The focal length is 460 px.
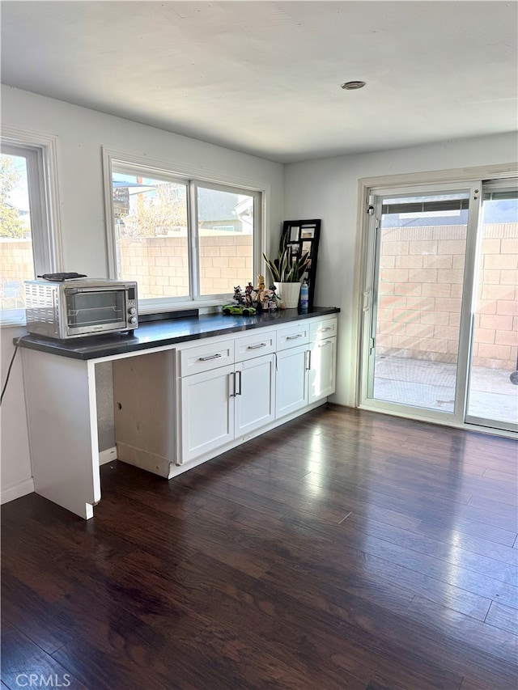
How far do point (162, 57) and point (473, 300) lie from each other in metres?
2.92

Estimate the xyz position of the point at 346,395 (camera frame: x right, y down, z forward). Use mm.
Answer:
(857, 490, 4504)

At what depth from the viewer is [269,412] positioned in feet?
12.0

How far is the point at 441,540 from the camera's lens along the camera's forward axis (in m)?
2.30

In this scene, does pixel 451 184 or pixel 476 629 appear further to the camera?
pixel 451 184

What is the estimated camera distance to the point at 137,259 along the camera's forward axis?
10.9ft

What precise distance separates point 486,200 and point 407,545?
9.12 feet

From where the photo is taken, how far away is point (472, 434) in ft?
12.3

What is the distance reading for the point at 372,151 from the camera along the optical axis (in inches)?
159

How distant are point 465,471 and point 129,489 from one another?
2172 millimetres

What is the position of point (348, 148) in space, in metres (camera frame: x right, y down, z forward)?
(0.76, -1.67, 3.92)

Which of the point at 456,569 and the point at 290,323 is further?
the point at 290,323

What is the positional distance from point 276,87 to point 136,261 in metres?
1.50

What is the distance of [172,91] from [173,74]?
0.87 feet

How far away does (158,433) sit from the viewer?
2943 millimetres

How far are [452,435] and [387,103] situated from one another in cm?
252

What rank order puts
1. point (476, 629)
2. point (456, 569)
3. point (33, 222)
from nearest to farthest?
1. point (476, 629)
2. point (456, 569)
3. point (33, 222)

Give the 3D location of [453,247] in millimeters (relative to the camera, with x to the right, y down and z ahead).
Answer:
(1605, -807, 3807)

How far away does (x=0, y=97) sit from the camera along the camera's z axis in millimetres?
2414

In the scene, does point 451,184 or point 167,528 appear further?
point 451,184

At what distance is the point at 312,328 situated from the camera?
4062mm

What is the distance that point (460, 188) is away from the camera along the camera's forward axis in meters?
3.71

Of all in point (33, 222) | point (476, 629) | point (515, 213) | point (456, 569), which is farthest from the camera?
point (515, 213)
